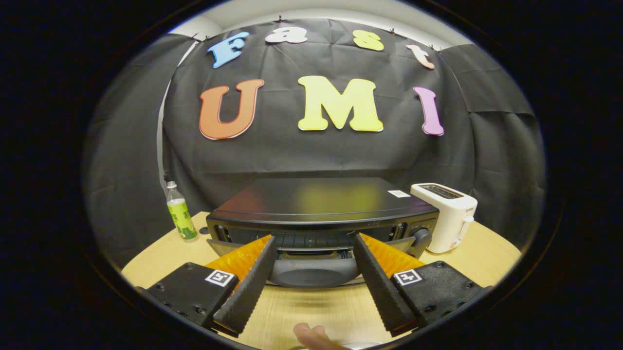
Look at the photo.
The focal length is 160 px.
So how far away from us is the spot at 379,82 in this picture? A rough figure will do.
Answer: 23 in
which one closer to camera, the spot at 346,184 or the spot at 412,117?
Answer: the spot at 346,184
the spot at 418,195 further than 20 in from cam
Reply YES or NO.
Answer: NO
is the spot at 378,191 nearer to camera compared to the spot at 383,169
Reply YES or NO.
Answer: YES
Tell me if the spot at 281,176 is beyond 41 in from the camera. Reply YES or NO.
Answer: NO
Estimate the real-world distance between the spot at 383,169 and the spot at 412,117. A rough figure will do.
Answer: 13 in
